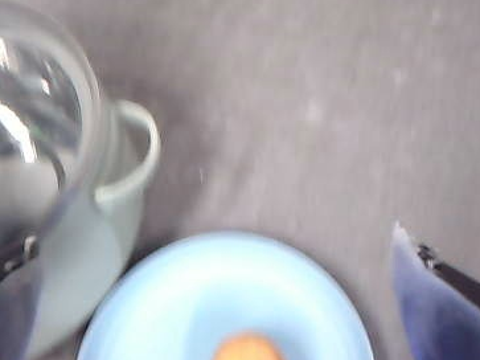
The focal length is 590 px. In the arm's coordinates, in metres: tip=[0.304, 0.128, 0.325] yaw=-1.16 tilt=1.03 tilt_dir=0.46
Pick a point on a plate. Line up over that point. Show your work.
Plate: pixel (208, 287)
Spot straight below the gripper: below the picture
Gap right in the picture ≈ -0.031 m
Gap up in the picture ≈ 0.120 m
Picture right, in the arm's axes = (cos(yaw), sin(yaw)) = (cos(-1.16), sin(-1.16)) = (0.399, -0.917)
Picture up, in the arm's axes = (-sin(yaw), cos(yaw)) = (0.917, 0.399)
Move = gap right × picture right + gap up × picture up = -0.031 × (0.399, -0.917) + 0.120 × (0.917, 0.399) = (0.098, 0.076) m
Target = tip + move = (0.304, 0.128) + (0.098, 0.076) = (0.402, 0.204) m
Length of the move = √(0.098² + 0.076²) = 0.124 m
Lined up before the move (within 0.02 m)? 0.124 ≥ 0.02, so no
